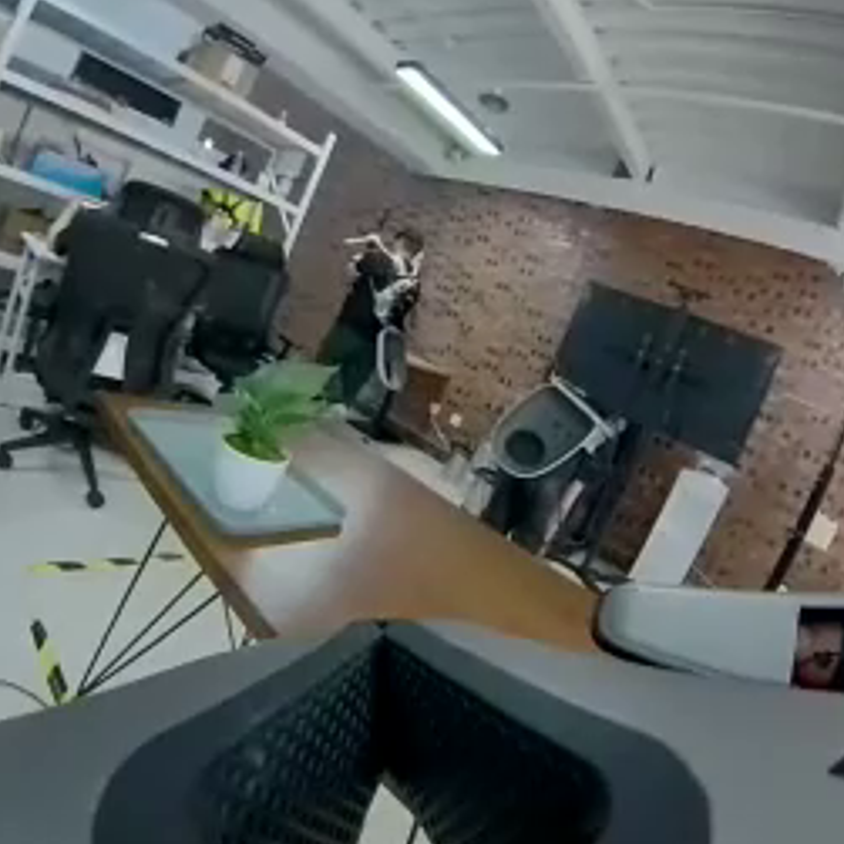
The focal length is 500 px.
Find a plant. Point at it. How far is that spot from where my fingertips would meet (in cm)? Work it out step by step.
Where the fingertips would meet: at (421, 586), depth ≈ 11.0 cm
Plant: at (274, 401), depth ≈ 62.8 cm
Ahead = object depth - fingertip depth = 62.8 - 11.0 = 51.8 cm
Right of the fingertips ≈ -15.0 cm
Down from the fingertips ≈ 0.7 cm
Distance = √(ahead² + right² + down²) = √(51.8² + (-15.0)² + 0.7²) = 53.9 cm
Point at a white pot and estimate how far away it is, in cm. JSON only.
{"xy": [250, 479], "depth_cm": 61.8}
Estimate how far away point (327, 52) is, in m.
3.593
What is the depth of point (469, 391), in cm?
423.9
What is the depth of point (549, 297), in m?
3.982
